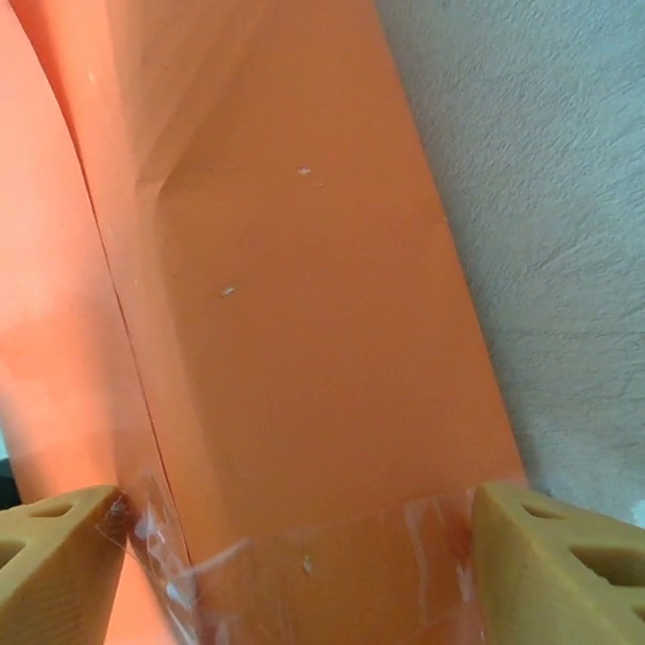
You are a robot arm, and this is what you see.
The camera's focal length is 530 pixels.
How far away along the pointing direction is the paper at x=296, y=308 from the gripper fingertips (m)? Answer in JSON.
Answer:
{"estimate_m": 0.012}
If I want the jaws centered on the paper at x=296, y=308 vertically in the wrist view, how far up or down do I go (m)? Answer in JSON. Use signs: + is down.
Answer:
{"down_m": -0.034}
